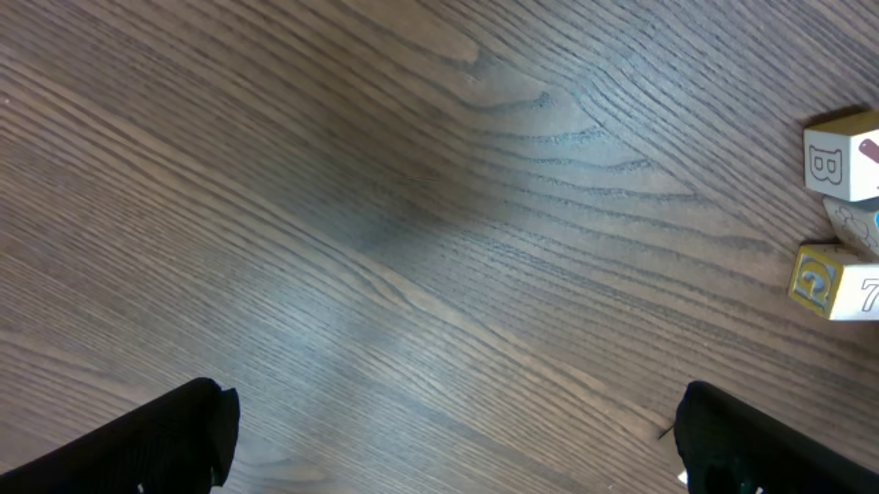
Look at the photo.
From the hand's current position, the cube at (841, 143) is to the right.
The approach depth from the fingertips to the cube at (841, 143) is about 12.4 centimetres.
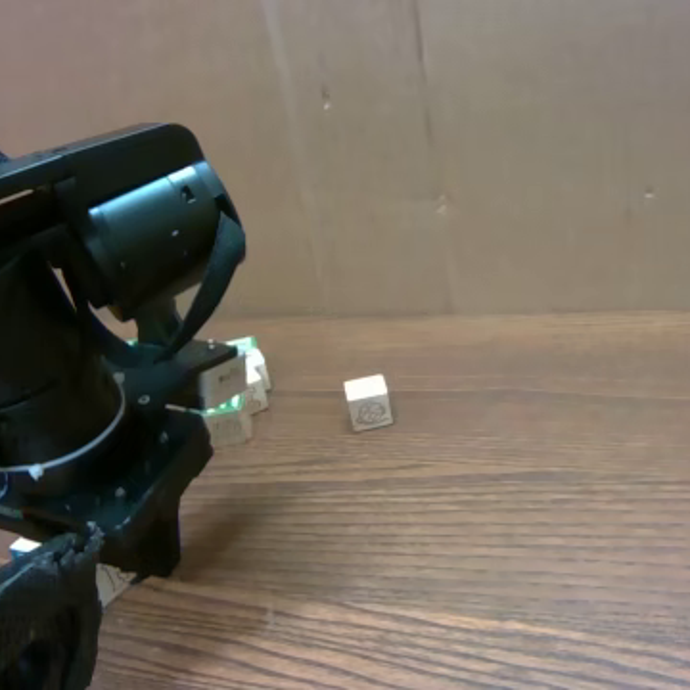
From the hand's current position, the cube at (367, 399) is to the left.
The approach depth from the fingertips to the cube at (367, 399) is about 32.8 centimetres.
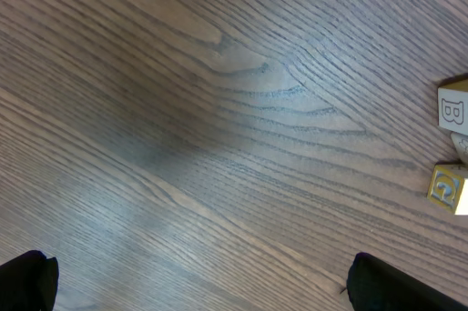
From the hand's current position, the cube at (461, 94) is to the right.
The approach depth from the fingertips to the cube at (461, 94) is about 12.4 centimetres.
